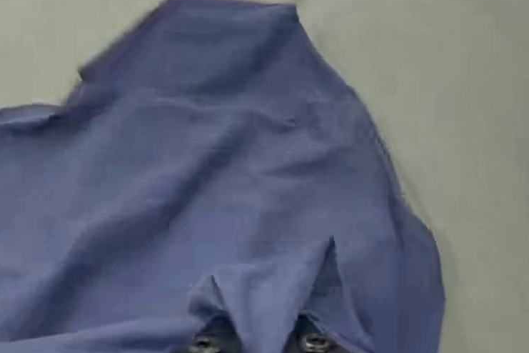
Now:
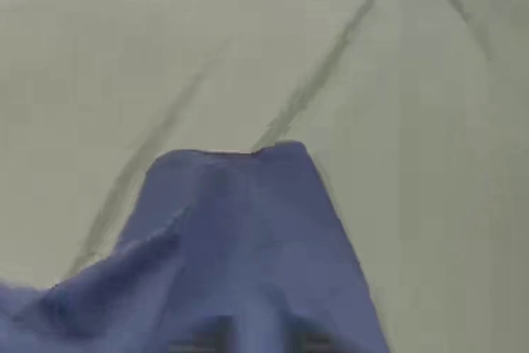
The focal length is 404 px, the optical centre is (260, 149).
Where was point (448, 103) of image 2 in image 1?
[415, 18]
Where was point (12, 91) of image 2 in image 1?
out of view
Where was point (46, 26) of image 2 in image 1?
[17, 5]
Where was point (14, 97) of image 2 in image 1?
out of view
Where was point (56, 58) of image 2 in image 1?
[30, 31]
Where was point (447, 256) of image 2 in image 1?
[431, 142]
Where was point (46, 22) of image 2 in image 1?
[15, 3]
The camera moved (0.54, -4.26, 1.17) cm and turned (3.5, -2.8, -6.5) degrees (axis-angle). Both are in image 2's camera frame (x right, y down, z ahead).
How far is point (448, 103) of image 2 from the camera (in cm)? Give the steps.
Same point in image 1: (415, 18)
Lens distortion: too large to triangulate
Depth ≈ 34.5 cm
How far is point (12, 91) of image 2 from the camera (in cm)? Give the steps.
Same point in image 1: out of view, so can't triangulate
Depth ≈ 44.1 cm
